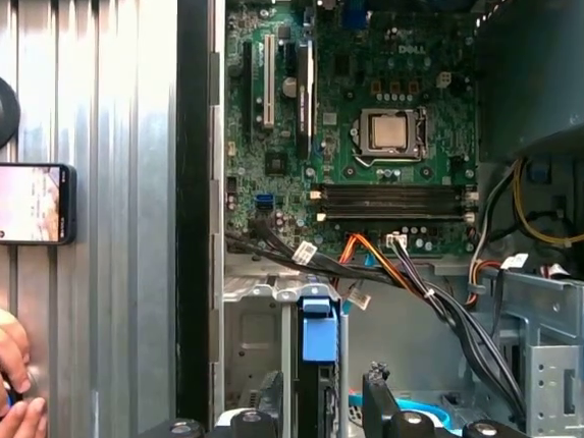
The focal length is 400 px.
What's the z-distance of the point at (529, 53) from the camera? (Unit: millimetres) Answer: 318
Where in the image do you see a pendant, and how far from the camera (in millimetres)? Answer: not in view
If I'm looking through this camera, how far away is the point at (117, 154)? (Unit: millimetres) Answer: 405
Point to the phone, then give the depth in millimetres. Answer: (19, 203), 391 mm
